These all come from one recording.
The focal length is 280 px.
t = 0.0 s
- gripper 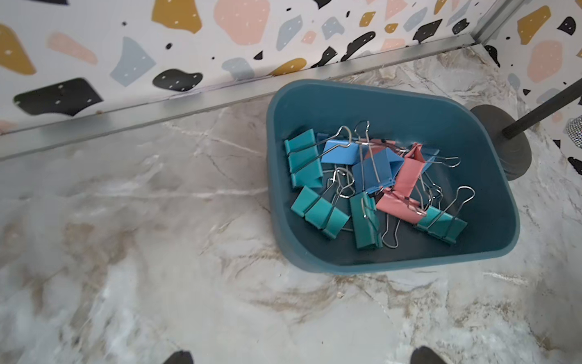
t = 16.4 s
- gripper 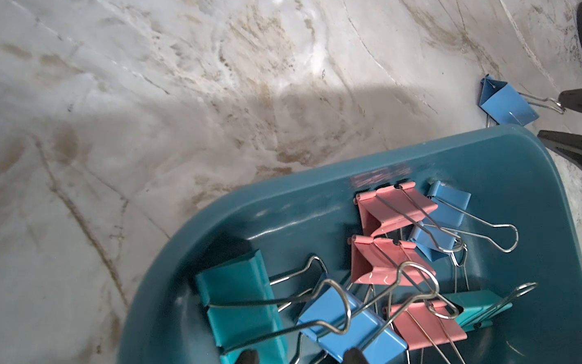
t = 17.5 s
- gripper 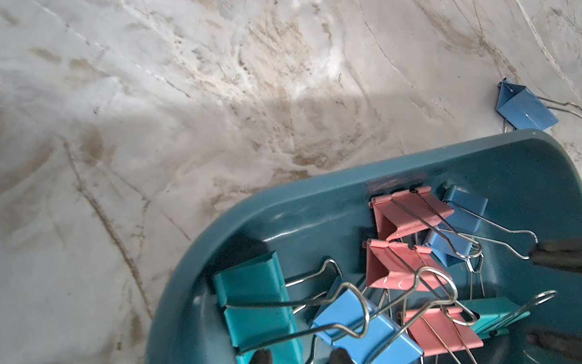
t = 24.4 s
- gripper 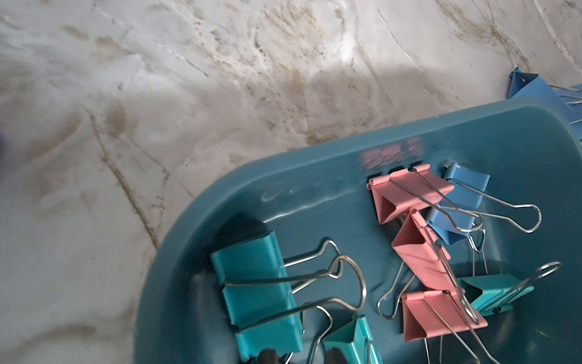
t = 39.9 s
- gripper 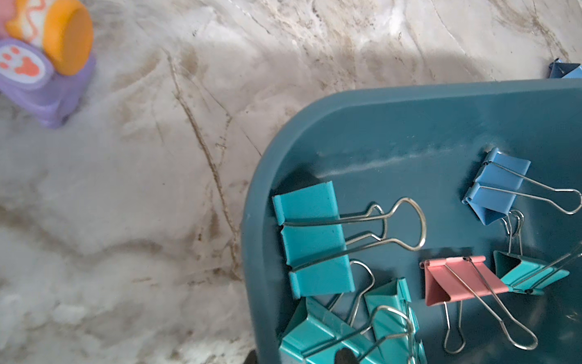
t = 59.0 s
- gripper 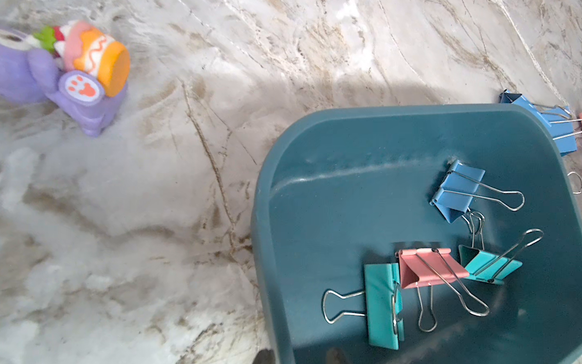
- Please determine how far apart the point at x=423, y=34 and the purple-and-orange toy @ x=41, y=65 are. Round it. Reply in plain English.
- Around 0.30 m, point to point.
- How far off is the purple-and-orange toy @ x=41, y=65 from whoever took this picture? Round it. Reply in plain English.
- It's 0.12 m away.
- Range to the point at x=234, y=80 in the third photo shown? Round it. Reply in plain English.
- Somewhere near 0.16 m.
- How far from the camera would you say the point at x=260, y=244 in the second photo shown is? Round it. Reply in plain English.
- Estimated at 0.15 m.
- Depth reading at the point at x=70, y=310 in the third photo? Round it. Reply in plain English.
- Depth: 0.11 m.
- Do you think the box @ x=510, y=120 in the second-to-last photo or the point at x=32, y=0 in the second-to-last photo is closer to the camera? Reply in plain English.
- the point at x=32, y=0 in the second-to-last photo
